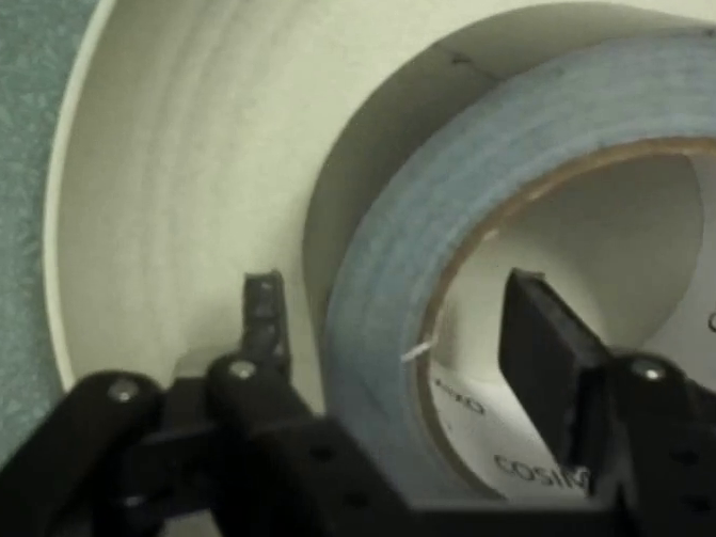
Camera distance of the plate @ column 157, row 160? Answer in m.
The camera is 0.171 m from the plate @ column 157, row 160.
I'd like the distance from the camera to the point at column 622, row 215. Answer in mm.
I'd say 198 mm.
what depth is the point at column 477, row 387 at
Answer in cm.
That's 20.6 cm.
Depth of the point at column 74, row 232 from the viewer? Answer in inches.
Close to 6.2 in.
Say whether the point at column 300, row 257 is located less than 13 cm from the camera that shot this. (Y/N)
N
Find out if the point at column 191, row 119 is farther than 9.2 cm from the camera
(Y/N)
Y
